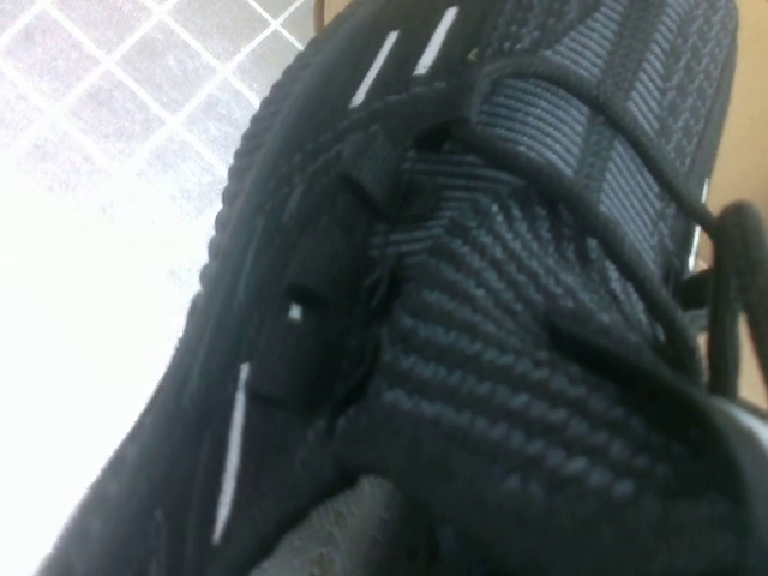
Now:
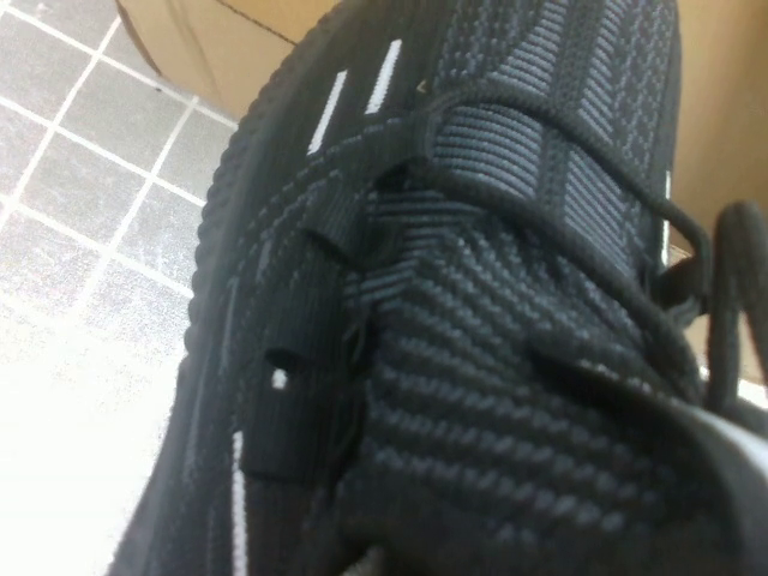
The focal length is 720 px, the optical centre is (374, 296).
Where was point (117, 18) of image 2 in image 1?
out of view
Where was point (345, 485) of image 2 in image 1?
on the gripper
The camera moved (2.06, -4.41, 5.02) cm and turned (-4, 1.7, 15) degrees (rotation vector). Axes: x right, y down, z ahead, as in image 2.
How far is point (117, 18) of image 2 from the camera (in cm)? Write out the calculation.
In image 1: out of view, so can't triangulate
Depth ≈ 33.9 cm
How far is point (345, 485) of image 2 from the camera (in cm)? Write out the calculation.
In image 1: it moves with the camera, so can't triangulate
Depth ≈ 8.0 cm
